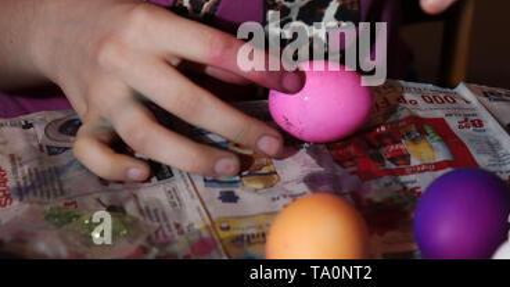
1. Is the pink egg located at 323,104's width under 2 centimeters?
No.
2. narrower than 10 centimeters, the purple egg located at 462,215?
Yes.
3. Taking depth into account, what's the distance between the orange egg located at 318,230 and the pink egg located at 323,104?
9.2 centimeters.
4. Depth reading at the pink egg located at 323,104?
48.5 centimeters.
5. Tell me the distance between the camera and the purple egg located at 462,215.
41.9 centimeters.
